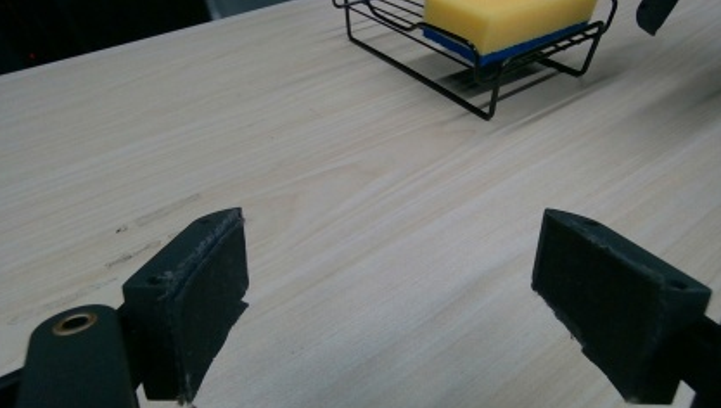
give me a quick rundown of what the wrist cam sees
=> Two dark gripper fingers are open over a pale wood-grain tabletop. Toward the back, a yellow and blue sponge sits on a black wire rack, and part of a dark object shows at the top right. The table between the fingers is empty.
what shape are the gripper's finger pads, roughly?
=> They're chunky, roughly rectangular blocks with angled edges.
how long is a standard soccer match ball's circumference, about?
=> about 68 to 70 cm
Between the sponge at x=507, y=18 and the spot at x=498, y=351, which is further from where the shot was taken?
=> sponge at x=507, y=18
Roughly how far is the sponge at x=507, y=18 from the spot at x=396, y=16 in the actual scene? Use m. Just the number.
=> 0.181
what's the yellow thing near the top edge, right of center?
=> a sponge
